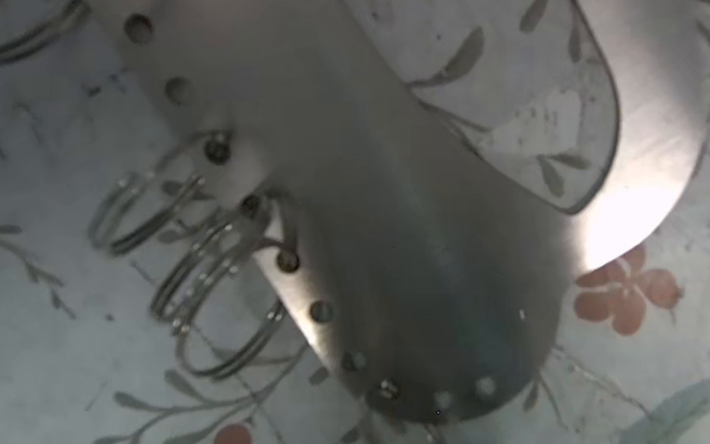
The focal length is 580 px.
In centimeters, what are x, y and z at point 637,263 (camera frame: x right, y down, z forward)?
(5.0, 0.7, 9.4)

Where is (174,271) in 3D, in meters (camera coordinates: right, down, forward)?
(-0.030, 0.008, 0.110)

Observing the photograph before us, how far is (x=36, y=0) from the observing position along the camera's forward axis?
10.1 cm

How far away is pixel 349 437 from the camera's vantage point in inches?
4.45

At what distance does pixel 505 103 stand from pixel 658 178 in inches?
1.13

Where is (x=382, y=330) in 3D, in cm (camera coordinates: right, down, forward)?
(0.6, 1.8, 10.6)

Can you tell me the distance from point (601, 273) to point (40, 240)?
0.097 meters

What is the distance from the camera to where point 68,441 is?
0.124m

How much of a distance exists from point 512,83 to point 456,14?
0.013 m

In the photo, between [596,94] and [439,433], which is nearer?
[596,94]

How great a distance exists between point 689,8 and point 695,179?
2.6cm

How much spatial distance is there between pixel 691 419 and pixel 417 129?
0.238 ft

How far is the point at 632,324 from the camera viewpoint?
97 mm

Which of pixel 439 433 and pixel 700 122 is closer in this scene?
pixel 700 122

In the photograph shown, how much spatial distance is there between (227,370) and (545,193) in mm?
65

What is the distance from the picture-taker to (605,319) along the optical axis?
0.098 metres

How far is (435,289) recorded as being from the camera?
102 millimetres

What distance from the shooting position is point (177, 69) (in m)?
0.100

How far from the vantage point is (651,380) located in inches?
3.90

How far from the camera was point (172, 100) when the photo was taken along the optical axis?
101 mm
